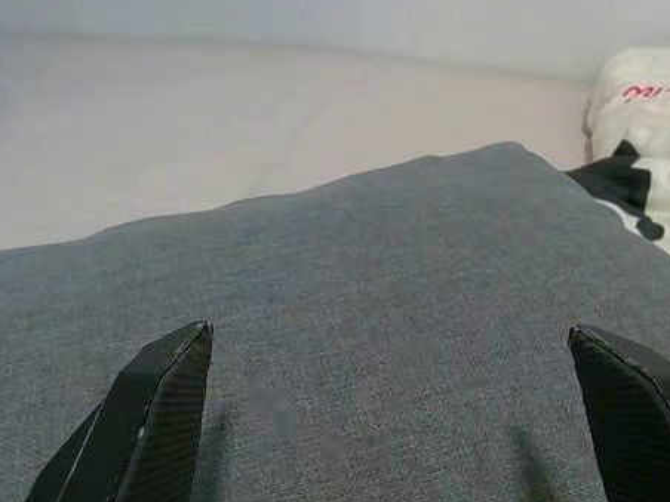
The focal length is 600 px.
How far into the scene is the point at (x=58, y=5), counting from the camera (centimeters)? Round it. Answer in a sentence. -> Seen from the camera, the point at (x=58, y=5) lies at a depth of 92 cm.
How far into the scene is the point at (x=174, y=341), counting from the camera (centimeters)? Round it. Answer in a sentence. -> Seen from the camera, the point at (x=174, y=341) lies at a depth of 10 cm.
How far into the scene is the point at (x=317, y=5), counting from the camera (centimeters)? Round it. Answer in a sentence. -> Seen from the camera, the point at (x=317, y=5) lies at a depth of 85 cm.
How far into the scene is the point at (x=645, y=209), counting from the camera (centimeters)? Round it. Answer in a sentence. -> Seen from the camera, the point at (x=645, y=209) lies at a depth of 46 cm.
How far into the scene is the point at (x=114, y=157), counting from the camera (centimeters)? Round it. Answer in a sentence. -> Seen from the camera, the point at (x=114, y=157) lies at a depth of 63 cm.
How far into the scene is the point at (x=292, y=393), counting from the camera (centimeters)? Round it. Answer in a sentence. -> Seen from the camera, the point at (x=292, y=393) lies at a depth of 17 cm.
